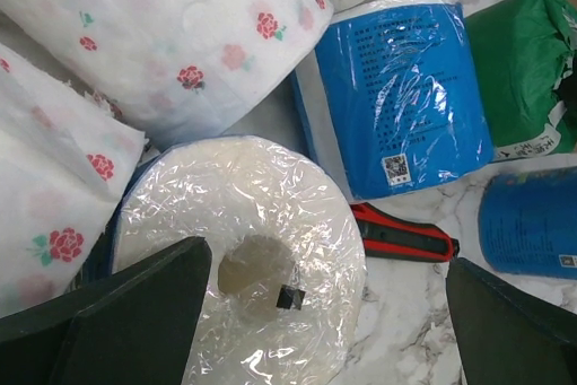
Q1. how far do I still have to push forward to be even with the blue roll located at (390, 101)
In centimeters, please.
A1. 11.3 cm.

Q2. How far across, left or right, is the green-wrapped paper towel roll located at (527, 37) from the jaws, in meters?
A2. Right by 0.129 m.

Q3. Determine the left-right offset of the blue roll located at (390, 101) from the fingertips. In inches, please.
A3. Right by 1.4 in.

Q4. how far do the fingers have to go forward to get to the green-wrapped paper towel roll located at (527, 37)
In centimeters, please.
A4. 18.1 cm.

